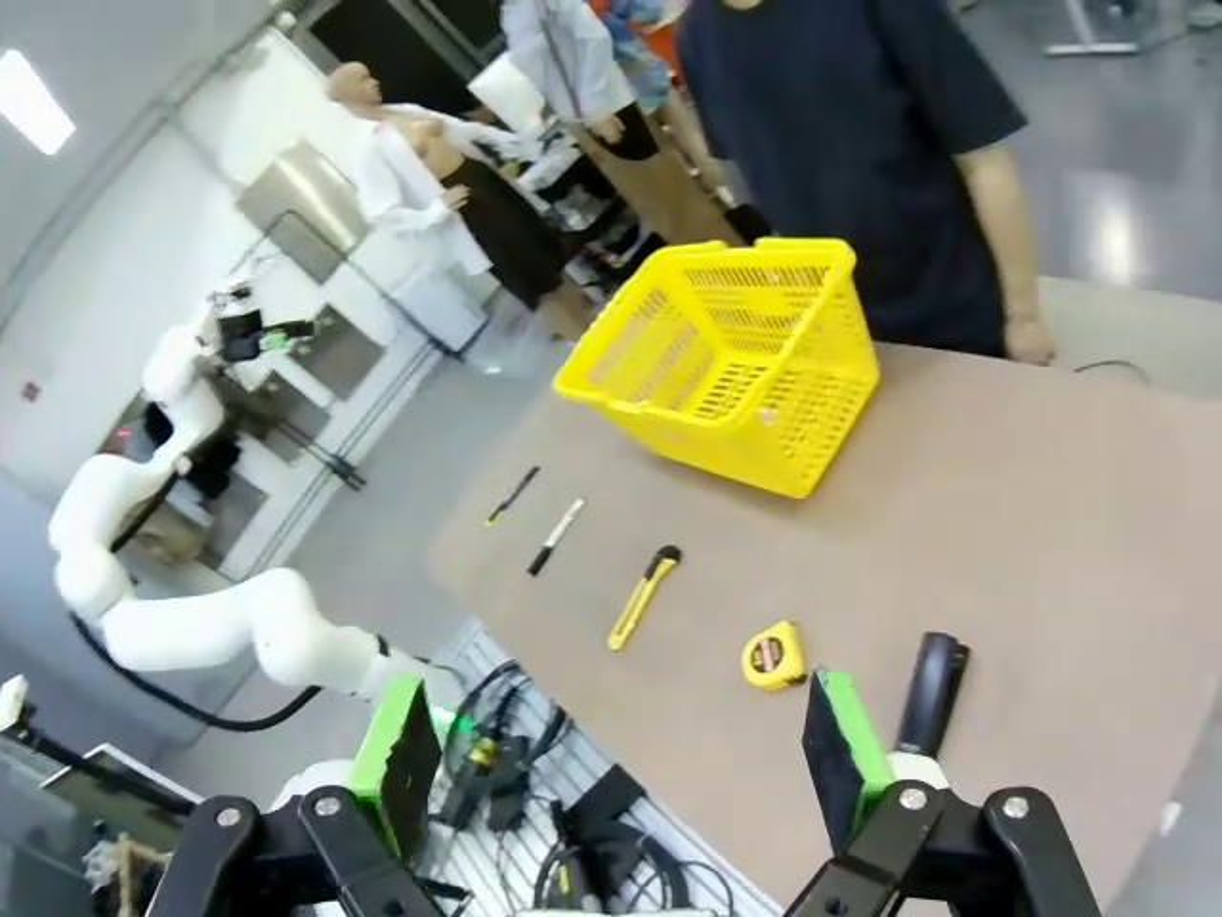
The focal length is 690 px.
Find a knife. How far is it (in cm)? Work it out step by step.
Position in the image: (644, 598)
Endpoints: (609, 646), (674, 547)
Size in the image = sqrt((674 - 609)^2 + (646 - 547)^2) = 118 px
Actual size ≈ 14.4 cm
Distance from the camera = focal length * actual size / size in the image = 690 * 14.4 / 118 = 84.2 cm
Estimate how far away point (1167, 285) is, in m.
1.510
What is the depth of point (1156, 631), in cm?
43.1
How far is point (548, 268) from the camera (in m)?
2.514
